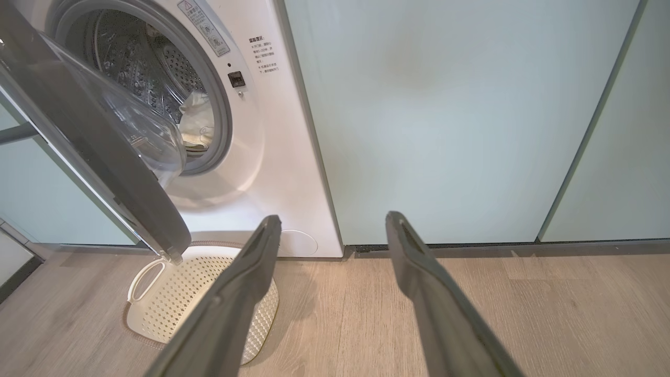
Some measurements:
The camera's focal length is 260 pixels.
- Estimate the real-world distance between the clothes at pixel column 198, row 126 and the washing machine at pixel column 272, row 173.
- Approx. 24.7 cm
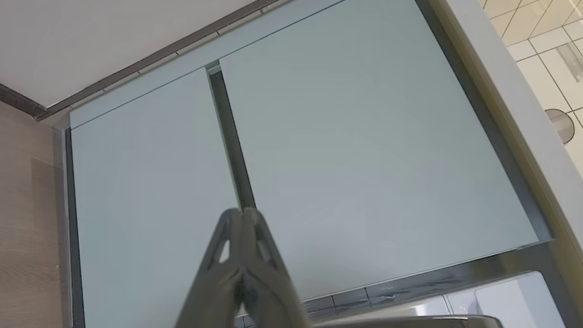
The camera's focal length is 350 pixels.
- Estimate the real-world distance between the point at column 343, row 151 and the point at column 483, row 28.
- Approx. 29.2 cm
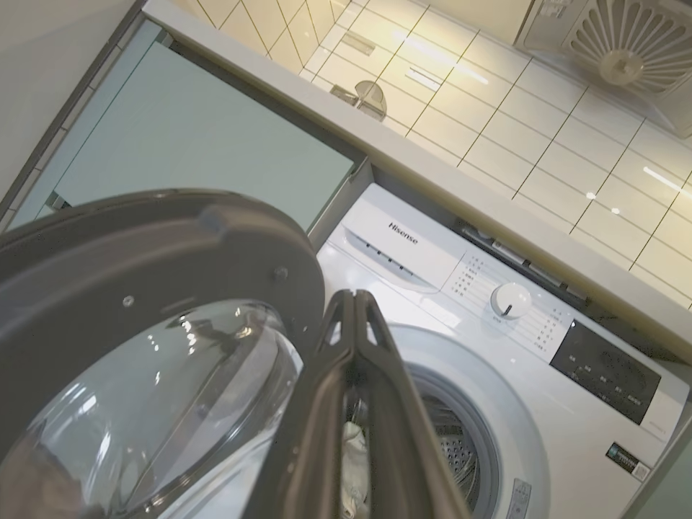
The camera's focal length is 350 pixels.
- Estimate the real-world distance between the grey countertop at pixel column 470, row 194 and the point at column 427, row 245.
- Approx. 9.9 cm
